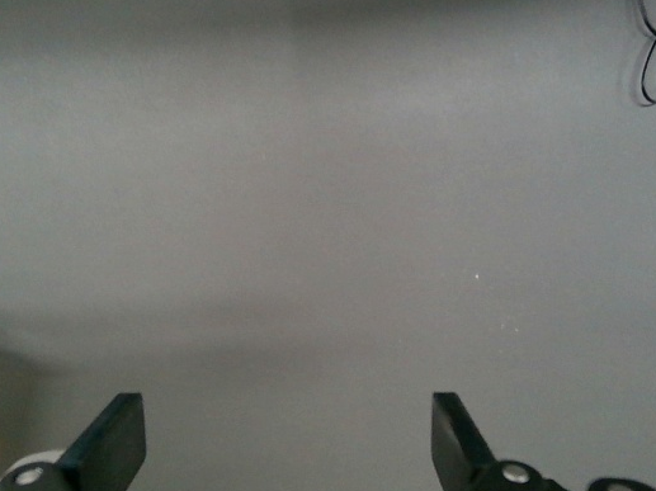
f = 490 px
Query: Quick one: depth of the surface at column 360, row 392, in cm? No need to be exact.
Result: Its depth is about 65 cm.
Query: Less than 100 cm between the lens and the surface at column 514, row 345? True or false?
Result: True
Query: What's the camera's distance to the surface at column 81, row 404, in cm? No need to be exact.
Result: 67 cm.
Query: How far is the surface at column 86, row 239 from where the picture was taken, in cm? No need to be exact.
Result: I'd say 62 cm.
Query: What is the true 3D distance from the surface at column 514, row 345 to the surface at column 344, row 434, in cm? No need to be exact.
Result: Roughly 25 cm.
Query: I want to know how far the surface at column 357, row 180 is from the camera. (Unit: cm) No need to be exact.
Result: Roughly 60 cm.
